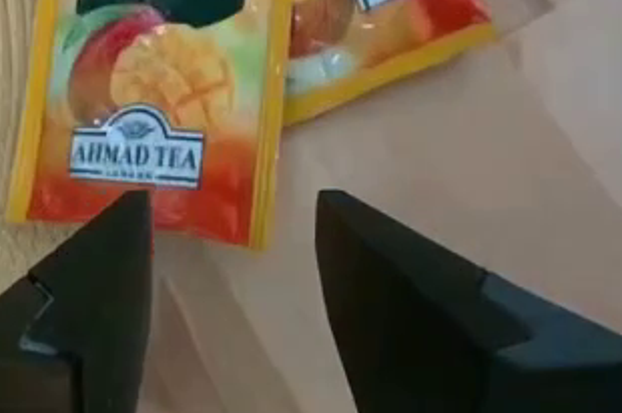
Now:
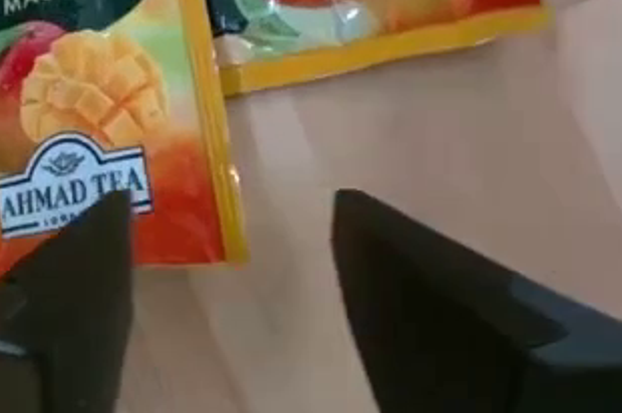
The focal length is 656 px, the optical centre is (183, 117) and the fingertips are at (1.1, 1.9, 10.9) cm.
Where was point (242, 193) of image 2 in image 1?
[272, 200]
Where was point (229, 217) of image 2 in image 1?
[260, 214]
